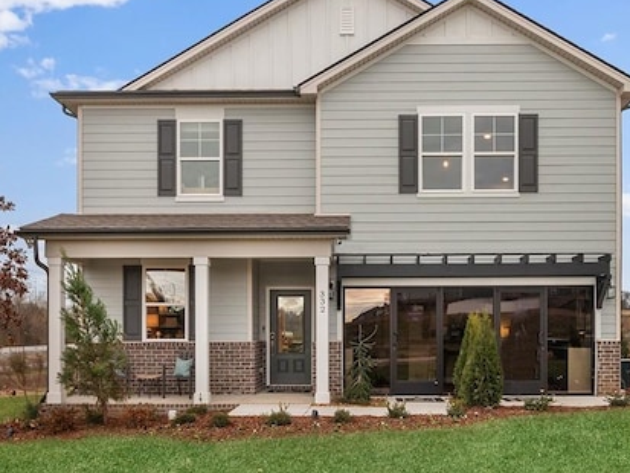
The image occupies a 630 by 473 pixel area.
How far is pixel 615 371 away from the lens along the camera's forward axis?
15255 millimetres

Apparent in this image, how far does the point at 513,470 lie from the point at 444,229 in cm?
648

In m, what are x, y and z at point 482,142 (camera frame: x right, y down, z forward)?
(3.32, -1.86, 15.45)

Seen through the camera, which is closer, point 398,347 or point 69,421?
point 69,421

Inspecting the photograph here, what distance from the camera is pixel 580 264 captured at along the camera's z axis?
15106 mm

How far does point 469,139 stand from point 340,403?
567 cm

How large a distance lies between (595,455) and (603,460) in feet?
0.53

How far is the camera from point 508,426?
11.4 meters

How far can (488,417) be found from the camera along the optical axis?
41.8ft

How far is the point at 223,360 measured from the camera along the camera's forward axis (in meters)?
16.0

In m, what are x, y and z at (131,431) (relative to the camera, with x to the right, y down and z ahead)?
(-2.94, 3.12, 12.78)

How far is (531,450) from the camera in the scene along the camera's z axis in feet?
33.7

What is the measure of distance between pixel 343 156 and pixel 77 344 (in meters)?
6.14

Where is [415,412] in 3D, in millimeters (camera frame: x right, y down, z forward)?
(1708, 2983, 13387)

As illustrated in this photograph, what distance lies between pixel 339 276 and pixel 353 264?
359 millimetres

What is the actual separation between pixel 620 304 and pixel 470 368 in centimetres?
380

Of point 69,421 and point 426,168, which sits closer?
point 69,421

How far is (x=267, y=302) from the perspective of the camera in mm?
16625

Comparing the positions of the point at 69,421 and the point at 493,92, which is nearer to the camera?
the point at 69,421

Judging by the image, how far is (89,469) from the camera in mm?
10521

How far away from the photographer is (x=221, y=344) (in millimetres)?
15996
